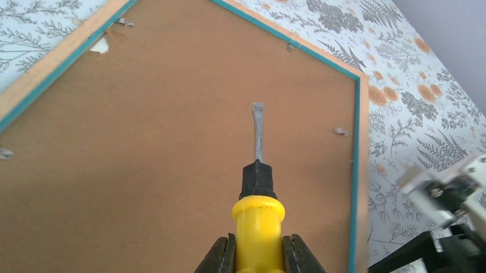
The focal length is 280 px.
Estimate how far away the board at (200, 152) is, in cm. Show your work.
Actual size ≈ 32.7 cm
Edge pixels: (14, 152), (352, 152)
Size in the image = 352 - 14 = 338 px
Depth = focal length * actual size / size in the image = 280 * 32.7 / 338 = 27.1 cm
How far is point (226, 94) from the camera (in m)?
0.300
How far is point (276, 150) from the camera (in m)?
0.290
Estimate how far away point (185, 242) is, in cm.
21.3
